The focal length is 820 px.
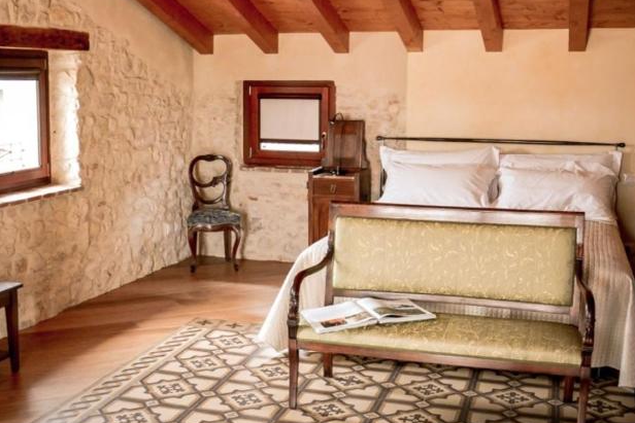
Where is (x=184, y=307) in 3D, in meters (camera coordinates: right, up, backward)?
(-0.93, -0.67, -5.68)

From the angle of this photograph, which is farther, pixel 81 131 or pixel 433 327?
pixel 81 131

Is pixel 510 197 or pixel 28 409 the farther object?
pixel 510 197

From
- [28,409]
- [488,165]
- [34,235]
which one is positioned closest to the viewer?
[28,409]

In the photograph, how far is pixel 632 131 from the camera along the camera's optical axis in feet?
20.6

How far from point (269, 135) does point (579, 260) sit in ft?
12.0

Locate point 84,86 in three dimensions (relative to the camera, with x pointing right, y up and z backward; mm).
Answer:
(-1618, 864, -5548)

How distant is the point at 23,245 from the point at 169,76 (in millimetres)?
2223

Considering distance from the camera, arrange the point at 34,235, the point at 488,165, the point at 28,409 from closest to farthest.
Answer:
the point at 28,409 → the point at 34,235 → the point at 488,165

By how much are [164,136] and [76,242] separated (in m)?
1.44

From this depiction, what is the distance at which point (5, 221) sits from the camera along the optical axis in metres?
4.90

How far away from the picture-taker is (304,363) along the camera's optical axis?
15.1 ft

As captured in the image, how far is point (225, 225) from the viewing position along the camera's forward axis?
6.60 meters

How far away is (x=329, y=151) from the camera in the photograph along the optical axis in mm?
6757

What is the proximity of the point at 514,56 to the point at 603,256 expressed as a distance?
2.29 m

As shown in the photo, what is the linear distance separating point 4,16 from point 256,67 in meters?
2.61

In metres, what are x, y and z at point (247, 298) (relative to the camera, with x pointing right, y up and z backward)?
(-0.50, -0.63, -5.90)

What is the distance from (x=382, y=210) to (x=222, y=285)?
2379mm

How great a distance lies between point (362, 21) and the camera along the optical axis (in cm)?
648

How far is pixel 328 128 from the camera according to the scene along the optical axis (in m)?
6.85

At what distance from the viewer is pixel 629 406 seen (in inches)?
163

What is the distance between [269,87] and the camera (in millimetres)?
7015

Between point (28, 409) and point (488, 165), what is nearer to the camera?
point (28, 409)
